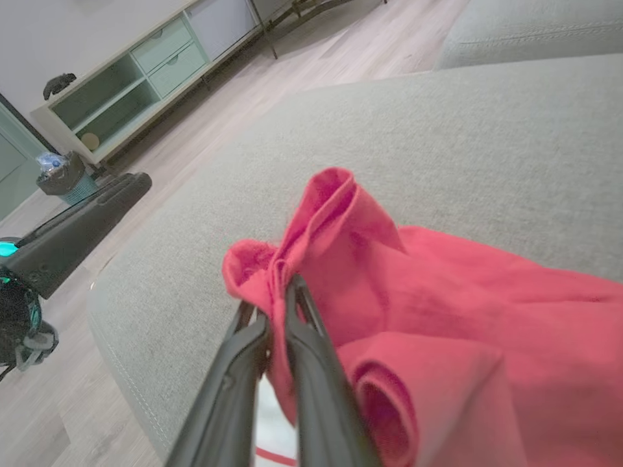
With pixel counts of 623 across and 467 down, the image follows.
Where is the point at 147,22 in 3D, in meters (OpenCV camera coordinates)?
(-1.144, -1.483, 2.204)

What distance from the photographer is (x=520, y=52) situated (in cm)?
47.0

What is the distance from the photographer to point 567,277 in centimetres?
15.7

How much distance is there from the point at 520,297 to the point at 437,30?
1.685 metres

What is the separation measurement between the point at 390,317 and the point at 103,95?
277.8cm

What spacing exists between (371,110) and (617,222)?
0.896ft

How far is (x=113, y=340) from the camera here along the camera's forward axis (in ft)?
1.042

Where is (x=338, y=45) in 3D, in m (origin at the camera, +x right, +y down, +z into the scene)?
(0.149, -1.089, 1.961)

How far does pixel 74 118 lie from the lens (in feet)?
6.942

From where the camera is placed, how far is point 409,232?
0.211 meters

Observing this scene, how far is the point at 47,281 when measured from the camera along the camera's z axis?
0.134 meters

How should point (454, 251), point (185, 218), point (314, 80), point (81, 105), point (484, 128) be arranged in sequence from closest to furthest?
point (454, 251) → point (484, 128) → point (185, 218) → point (314, 80) → point (81, 105)

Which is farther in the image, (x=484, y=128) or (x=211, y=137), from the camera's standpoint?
(x=211, y=137)

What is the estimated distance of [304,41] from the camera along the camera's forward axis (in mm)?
2364

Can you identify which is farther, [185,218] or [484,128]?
[185,218]

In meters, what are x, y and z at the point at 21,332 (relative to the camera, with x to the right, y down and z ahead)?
(-0.131, 0.044, 0.125)

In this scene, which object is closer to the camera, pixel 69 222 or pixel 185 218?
pixel 69 222

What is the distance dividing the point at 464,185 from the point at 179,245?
1.001 feet

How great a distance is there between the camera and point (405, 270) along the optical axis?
15.0 cm

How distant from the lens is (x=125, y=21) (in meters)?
2.163

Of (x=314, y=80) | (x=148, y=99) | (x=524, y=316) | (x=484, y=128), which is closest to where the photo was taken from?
(x=524, y=316)

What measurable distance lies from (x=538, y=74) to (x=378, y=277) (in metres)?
0.294

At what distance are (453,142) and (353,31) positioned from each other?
2088 mm
